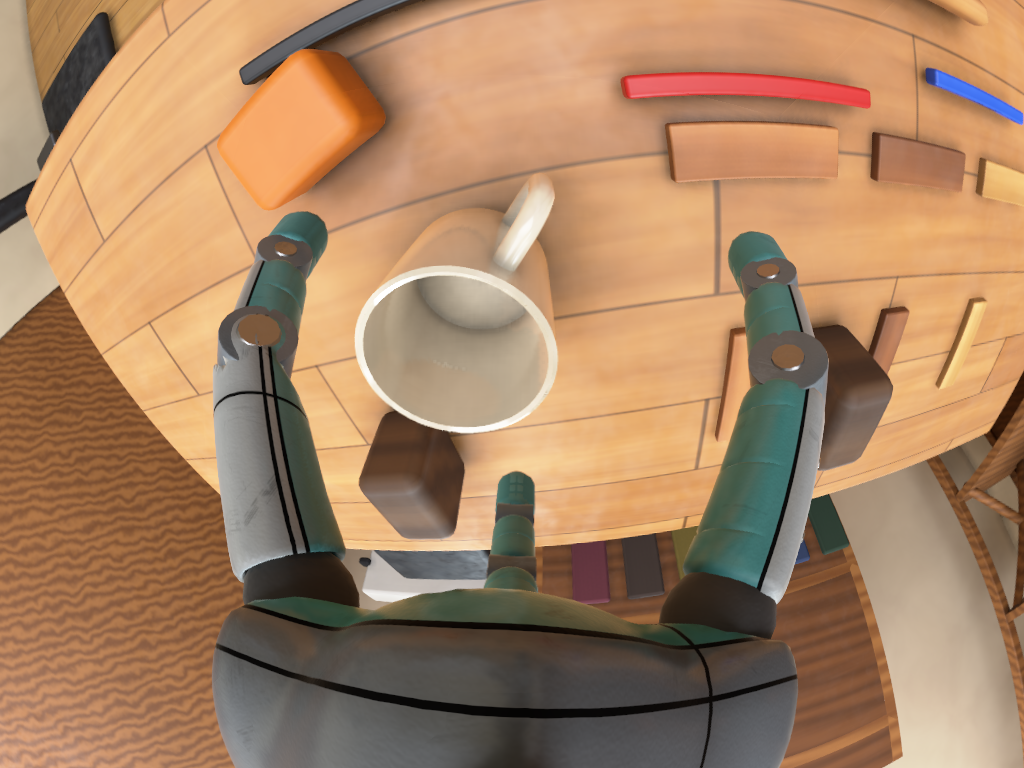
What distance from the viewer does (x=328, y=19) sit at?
0.406ft

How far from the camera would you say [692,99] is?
0.532 feet

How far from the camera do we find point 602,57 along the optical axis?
0.153 meters

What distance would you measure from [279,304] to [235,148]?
155mm

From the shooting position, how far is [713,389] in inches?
11.69

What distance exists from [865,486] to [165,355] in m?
2.307

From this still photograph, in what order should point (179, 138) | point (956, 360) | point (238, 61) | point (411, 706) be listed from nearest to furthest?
point (411, 706) → point (238, 61) → point (179, 138) → point (956, 360)

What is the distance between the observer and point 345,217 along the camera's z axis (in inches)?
8.66

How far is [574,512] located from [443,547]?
19.9cm

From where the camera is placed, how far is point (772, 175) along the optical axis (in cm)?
17.4

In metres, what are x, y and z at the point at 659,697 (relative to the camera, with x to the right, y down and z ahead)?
(0.013, 0.027, 0.024)

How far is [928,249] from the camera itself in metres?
0.183

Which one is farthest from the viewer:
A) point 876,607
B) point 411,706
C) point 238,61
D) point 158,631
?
point 876,607

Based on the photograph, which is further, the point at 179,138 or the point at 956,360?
the point at 956,360

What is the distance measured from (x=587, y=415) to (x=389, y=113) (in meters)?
0.265

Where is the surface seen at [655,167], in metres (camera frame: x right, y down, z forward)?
(0.082, -0.124, 0.192)

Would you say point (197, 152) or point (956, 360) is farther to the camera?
point (956, 360)

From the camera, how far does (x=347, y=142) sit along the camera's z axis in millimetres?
153

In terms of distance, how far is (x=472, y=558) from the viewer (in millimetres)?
906

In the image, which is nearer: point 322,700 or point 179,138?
point 322,700

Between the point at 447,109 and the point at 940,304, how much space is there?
17.97 inches

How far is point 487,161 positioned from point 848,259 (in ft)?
0.876

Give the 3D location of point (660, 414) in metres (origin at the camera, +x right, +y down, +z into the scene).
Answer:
(0.126, 0.026, 0.318)
